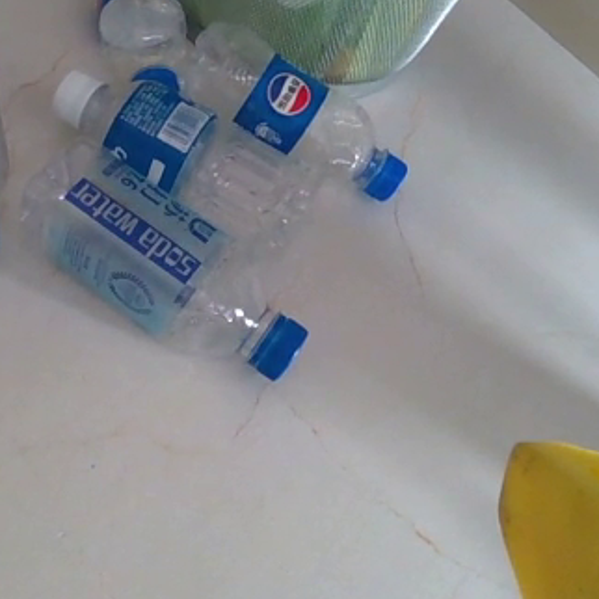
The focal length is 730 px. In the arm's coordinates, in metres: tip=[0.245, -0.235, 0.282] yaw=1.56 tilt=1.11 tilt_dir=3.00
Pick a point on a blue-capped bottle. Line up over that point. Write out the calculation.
Blue-capped bottle: pixel (140, 12)
Where the gripper would land: below the picture
Error right in the picture ≈ 0.014 m
Error up in the picture ≈ 0.359 m
Picture right, in the arm's axes = (cos(yaw), sin(yaw)) = (cos(1.56), sin(1.56)) = (0.011, 1.000)
Picture up, in the arm's axes = (-sin(yaw), cos(yaw)) = (-1.000, 0.011)
Move = error right * picture right + error up * picture up = 0.014 * (0.011, 1.000) + 0.359 * (-1.000, 0.011) = (-0.359, 0.018) m
Target = tip + move = (0.245, -0.235) + (-0.359, 0.018) = (-0.114, -0.217) m
Length of the move = sqrt((-0.359)^2 + 0.018^2) = 0.359 m
Lined up before the move (within 0.02 m)? 0.359 >= 0.02, so no
